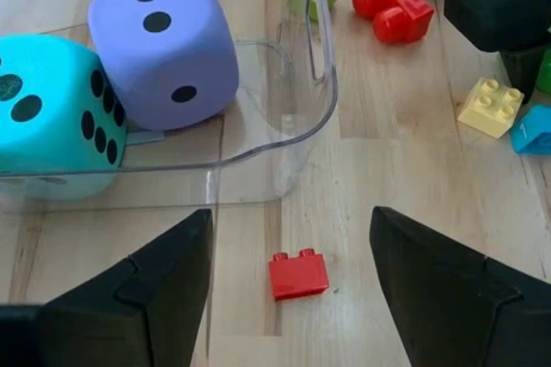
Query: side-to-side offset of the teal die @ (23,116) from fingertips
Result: Left by 13.7 cm.
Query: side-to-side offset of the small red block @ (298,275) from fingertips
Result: Right by 1.1 cm.
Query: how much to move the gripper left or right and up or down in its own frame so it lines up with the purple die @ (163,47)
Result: Left by 6.6 cm, up by 3.8 cm.
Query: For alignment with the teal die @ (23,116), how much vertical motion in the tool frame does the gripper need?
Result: Up by 0.5 cm.
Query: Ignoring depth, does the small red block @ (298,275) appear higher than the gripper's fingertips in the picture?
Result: No.
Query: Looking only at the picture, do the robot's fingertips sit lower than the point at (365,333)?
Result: No.
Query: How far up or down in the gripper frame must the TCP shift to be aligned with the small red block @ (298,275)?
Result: Down by 8.2 cm.
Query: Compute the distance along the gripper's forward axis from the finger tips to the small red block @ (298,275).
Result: Approximately 8.4 cm.
